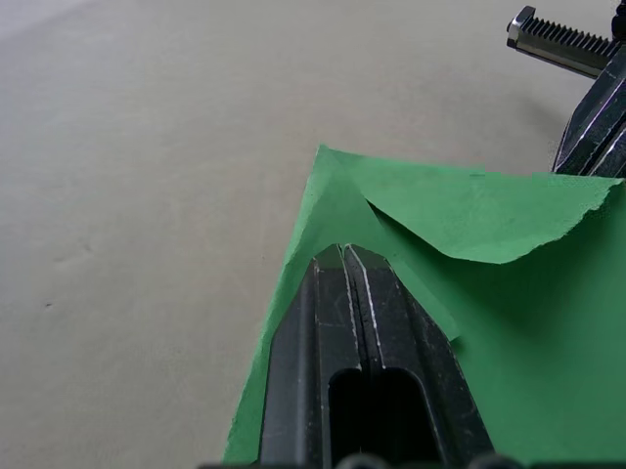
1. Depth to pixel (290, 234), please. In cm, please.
10.6 cm
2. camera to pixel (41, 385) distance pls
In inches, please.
3.0 in
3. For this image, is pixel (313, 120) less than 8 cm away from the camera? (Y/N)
N
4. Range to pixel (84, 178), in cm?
10.8 cm
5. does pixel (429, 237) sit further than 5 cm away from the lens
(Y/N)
Y
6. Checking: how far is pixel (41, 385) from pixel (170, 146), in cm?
7.4 cm
